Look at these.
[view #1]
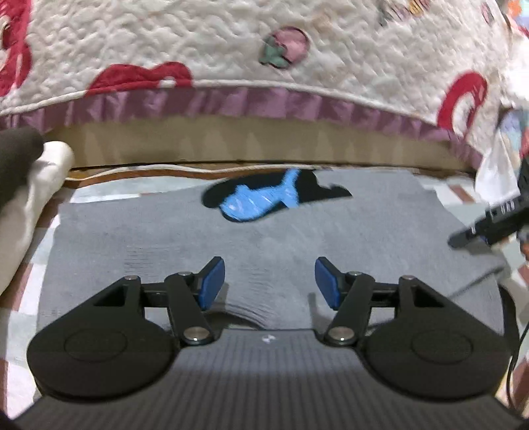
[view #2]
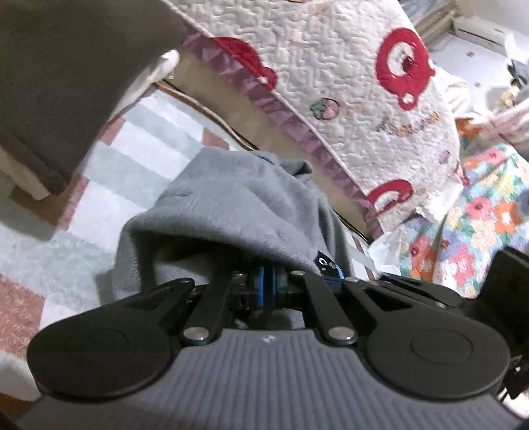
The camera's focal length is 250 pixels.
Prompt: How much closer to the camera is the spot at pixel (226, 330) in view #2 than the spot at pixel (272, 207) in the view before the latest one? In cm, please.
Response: 22.2 cm

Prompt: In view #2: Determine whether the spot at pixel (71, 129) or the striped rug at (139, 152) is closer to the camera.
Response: The spot at pixel (71, 129)

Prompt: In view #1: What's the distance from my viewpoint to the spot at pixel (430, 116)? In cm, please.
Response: 41.3 cm

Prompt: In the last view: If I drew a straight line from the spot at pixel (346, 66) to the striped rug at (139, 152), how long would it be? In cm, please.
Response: 48.4 cm

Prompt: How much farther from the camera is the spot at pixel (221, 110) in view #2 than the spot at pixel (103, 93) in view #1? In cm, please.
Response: 25.2 cm

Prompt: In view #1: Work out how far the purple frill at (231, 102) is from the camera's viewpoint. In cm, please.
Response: 35.3 cm

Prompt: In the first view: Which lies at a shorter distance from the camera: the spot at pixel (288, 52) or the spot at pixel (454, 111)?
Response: The spot at pixel (288, 52)

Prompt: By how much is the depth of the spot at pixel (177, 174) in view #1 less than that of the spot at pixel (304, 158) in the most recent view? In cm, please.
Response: 28.5 cm

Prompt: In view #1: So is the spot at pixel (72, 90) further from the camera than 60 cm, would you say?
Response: No

